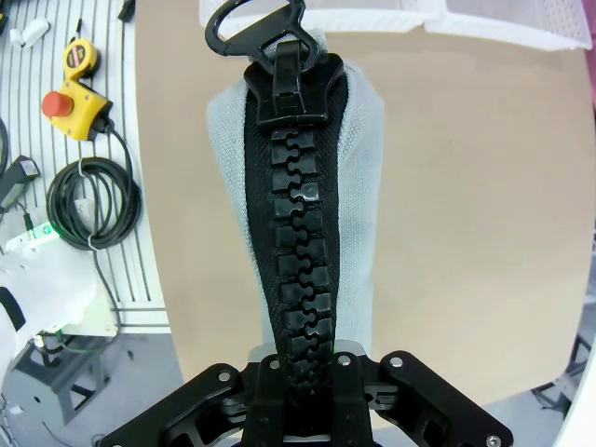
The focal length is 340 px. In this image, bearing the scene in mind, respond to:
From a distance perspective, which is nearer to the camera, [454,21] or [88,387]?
[454,21]

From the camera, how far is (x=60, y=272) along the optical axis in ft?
1.375

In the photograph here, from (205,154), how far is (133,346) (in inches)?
52.02

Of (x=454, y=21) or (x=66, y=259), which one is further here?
(x=66, y=259)

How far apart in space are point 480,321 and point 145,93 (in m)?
0.485

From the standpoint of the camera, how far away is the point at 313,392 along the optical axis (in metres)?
0.093

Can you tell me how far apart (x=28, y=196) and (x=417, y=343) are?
668 millimetres

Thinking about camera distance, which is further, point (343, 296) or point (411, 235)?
point (411, 235)

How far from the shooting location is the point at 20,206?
0.464 m

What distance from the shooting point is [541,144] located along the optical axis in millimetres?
335

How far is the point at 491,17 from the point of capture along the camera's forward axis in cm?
30.0

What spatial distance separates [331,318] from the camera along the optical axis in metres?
0.095

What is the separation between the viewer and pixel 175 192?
346mm

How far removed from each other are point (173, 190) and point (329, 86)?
28.7 cm

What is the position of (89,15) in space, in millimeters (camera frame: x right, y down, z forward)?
(-356, -367, 413)

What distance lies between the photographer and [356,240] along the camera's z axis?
0.120 meters

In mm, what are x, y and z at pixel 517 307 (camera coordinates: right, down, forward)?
(294, 104, 381)

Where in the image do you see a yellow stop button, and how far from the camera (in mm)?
[70, 98], 384 mm
